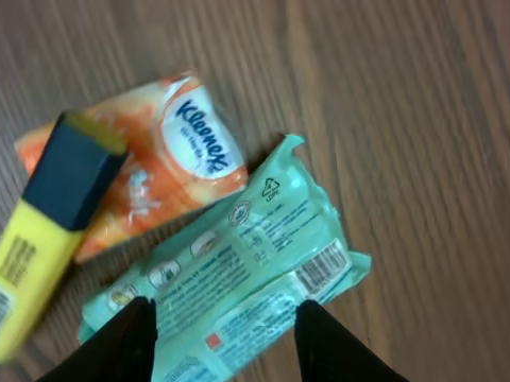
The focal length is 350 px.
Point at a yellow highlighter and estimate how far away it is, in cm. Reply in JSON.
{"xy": [84, 153], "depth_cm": 10.7}
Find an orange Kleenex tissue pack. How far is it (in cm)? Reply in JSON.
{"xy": [183, 170], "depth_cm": 13.3}
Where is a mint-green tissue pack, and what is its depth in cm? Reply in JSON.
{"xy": [258, 258], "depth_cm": 14.8}
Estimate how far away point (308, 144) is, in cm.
16.8
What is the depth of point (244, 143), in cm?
16.3
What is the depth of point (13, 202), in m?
0.150
